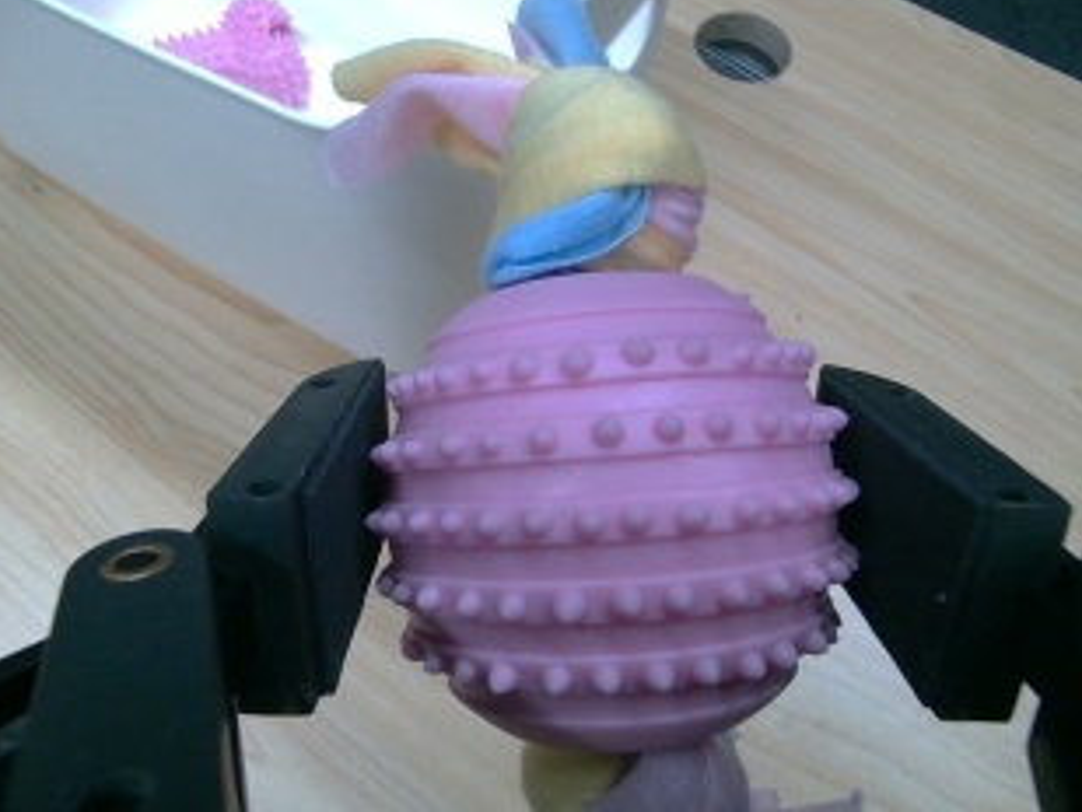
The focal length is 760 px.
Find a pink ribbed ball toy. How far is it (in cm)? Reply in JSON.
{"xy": [618, 491], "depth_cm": 7.1}
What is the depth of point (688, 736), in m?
0.075
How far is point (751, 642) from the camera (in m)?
0.074
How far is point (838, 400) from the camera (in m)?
0.093
